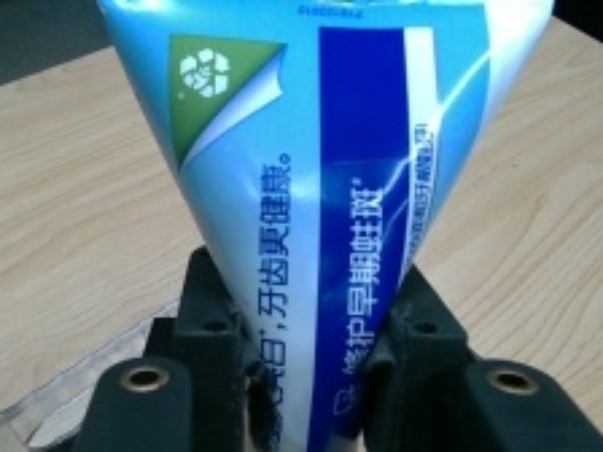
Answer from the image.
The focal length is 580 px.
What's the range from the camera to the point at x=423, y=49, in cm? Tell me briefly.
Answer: The camera is separated from the point at x=423, y=49 by 7.8 centimeters.
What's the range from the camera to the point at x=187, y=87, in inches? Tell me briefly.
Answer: The distance from the camera to the point at x=187, y=87 is 2.9 inches.
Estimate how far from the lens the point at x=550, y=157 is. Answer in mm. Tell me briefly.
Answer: From where the picture was taken, the point at x=550, y=157 is about 348 millimeters away.
